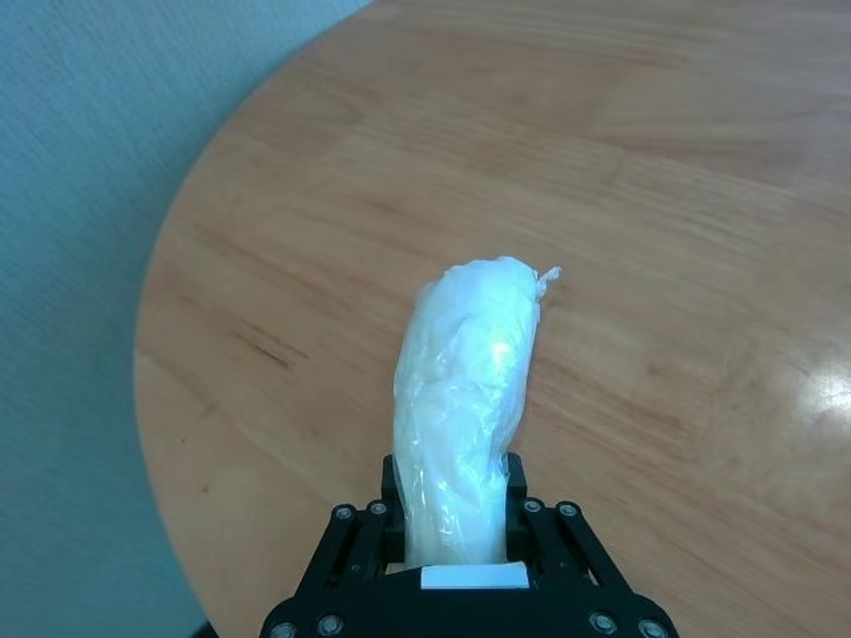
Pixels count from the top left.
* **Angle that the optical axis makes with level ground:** 53 deg
